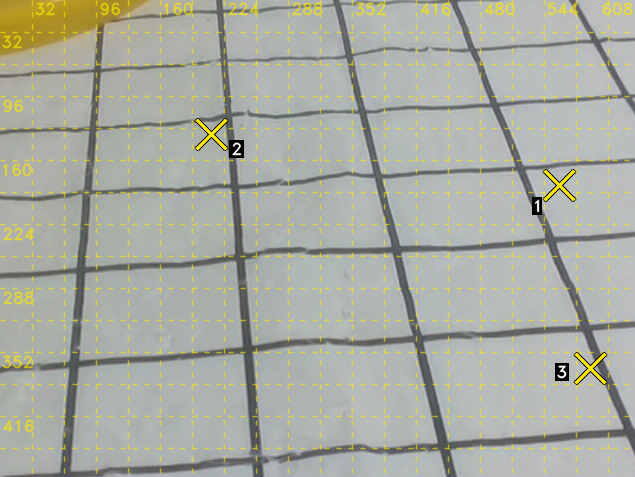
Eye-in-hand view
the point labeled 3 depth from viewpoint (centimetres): 29.9
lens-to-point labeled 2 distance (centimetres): 39.3
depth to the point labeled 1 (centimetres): 36.6
